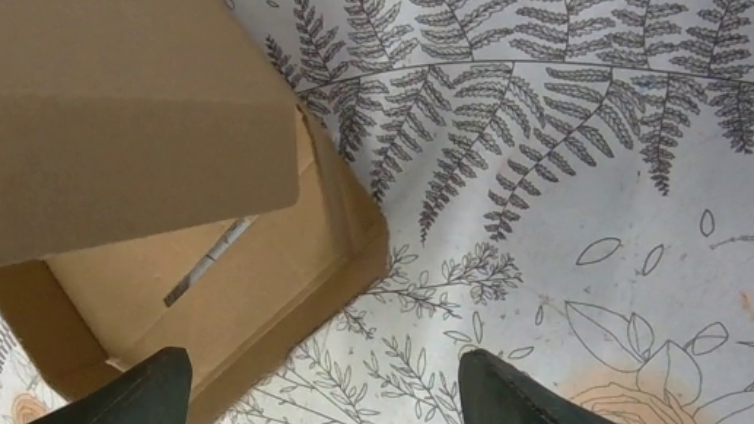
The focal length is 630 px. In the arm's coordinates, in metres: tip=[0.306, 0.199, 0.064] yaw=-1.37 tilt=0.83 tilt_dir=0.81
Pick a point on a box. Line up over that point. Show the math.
Box: pixel (91, 315)
Spot straight below the gripper: (427, 306)
Gap right in the image ≈ -0.156 m
Gap up in the image ≈ -0.023 m
Image right, in the arm's axes = (cos(yaw), sin(yaw)) = (cos(-1.37), sin(-1.37)) = (0.199, -0.980)
Image up, in the arm's axes = (-sin(yaw), cos(yaw)) = (0.980, 0.199)
Move = gap right · image right + gap up · image up = -0.156 · (0.199, -0.980) + (-0.023) · (0.980, 0.199) = (-0.054, 0.148) m
Target = tip + move = (0.306, 0.199) + (-0.054, 0.148) = (0.252, 0.347) m
Distance to move = √((-0.054)² + 0.148²) = 0.158 m
Lined up before the move (within 0.02 m)? 0.158 ≥ 0.02, so no
